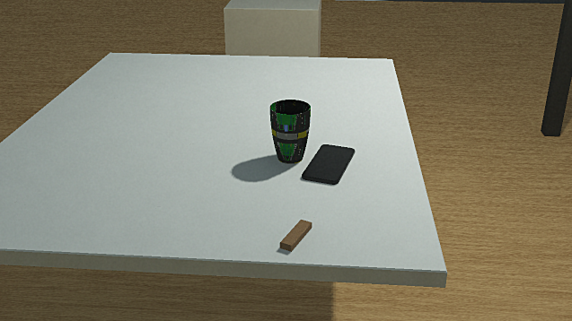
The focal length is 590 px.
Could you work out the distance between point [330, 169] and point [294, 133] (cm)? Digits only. 9.6
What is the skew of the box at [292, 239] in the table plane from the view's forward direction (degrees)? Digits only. 28
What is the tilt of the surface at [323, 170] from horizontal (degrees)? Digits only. 0
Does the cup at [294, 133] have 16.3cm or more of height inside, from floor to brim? no
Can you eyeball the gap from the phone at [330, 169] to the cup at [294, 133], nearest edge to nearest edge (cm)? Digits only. 1.8
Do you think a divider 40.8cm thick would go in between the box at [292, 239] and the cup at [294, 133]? no
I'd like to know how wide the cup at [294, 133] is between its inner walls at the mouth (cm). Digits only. 7.5
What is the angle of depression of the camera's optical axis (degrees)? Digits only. 27
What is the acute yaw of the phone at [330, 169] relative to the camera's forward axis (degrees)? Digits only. 19
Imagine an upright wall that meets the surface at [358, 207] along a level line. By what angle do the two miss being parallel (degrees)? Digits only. 90
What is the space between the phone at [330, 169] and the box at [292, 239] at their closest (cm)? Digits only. 14.2
